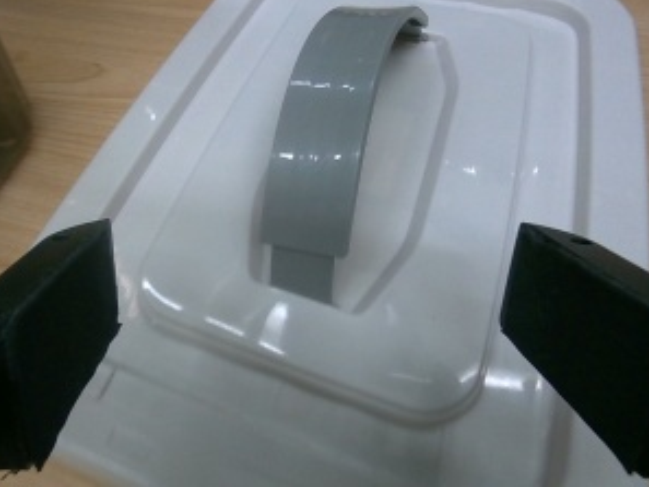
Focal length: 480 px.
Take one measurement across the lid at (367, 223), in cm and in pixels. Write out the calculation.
Actual span ≈ 18.2 cm
Opposite edges: (51, 223), (645, 223)
Span in pixels = 645 − 51 = 594 px
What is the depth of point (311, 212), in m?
0.124
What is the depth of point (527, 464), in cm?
11.2
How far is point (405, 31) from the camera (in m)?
0.200
